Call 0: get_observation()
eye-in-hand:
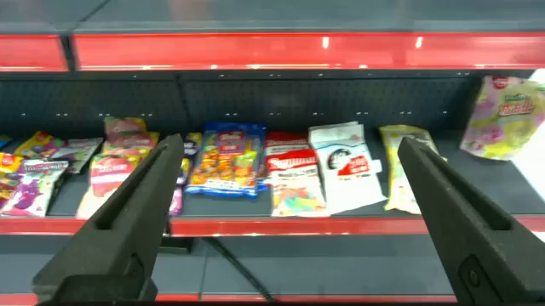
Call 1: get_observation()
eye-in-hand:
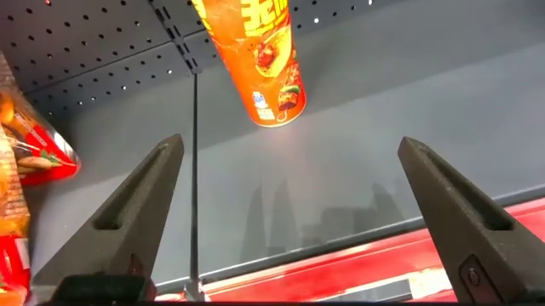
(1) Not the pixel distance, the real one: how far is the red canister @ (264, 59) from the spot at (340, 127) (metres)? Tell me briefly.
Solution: Just about 0.095 m.
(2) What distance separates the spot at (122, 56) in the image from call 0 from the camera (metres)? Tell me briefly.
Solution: Maybe 0.321 m.
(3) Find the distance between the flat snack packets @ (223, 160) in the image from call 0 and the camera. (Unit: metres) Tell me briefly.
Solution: 0.684 m.
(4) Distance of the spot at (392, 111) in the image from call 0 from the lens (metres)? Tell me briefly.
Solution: Maybe 0.767 m.
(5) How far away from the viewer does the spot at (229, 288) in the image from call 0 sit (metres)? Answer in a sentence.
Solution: I'd say 0.889 m.
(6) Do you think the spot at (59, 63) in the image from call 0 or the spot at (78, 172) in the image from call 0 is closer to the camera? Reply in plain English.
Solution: The spot at (59, 63) in the image from call 0, I think.
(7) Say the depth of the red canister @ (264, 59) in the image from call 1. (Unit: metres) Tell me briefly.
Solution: 0.237 m, roughly.
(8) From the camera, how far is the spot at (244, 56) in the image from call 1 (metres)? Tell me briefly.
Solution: Around 0.235 m.
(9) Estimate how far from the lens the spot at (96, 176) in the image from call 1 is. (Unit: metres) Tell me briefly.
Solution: Depth: 0.325 m.
